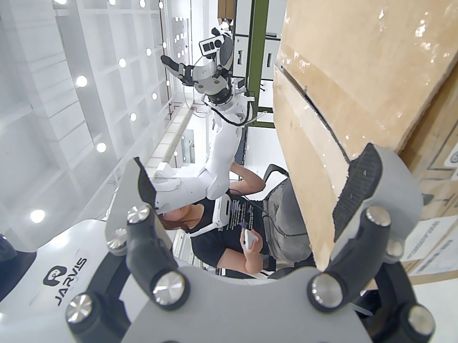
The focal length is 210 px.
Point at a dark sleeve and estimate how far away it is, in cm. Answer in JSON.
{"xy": [208, 248], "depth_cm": 86.9}
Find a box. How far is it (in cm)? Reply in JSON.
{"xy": [405, 68], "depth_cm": 8.4}
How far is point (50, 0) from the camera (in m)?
3.626
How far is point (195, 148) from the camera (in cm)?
653.4
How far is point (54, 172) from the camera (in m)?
3.855
